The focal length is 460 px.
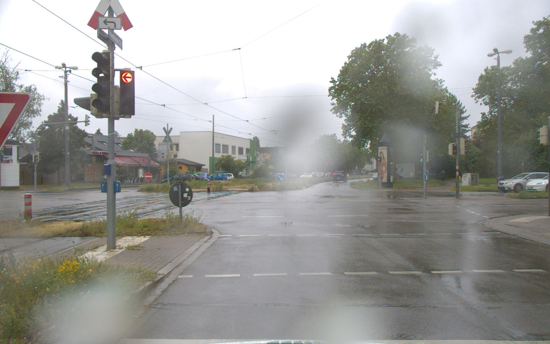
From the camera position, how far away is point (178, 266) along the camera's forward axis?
734 centimetres

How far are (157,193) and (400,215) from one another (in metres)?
22.2

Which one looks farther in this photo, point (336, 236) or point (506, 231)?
point (506, 231)

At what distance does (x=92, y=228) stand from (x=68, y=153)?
3476 cm

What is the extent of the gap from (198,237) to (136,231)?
1.63 metres

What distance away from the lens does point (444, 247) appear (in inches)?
373

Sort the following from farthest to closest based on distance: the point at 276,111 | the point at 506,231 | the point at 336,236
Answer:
1. the point at 276,111
2. the point at 506,231
3. the point at 336,236

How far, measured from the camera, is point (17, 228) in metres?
12.0

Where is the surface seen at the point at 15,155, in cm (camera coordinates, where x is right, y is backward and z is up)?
(-2331, -4080, 116)

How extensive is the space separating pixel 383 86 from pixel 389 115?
355 cm

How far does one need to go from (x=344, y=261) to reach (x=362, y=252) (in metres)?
1.06

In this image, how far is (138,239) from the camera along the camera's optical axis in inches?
393

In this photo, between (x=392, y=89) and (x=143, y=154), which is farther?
(x=143, y=154)

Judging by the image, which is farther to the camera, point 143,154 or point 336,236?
point 143,154

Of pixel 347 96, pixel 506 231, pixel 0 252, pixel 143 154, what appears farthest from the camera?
pixel 143 154

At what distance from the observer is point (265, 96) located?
35.8m

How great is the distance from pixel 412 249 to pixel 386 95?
46.4 m

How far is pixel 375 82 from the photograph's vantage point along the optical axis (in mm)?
50885

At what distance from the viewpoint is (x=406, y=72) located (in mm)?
47987

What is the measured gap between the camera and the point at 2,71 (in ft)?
154

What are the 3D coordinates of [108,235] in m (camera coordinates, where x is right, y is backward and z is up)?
(-3.83, -10.35, -1.41)

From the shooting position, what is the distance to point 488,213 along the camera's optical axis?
1684cm

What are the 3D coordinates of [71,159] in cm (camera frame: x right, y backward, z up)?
(-2225, -4939, 103)
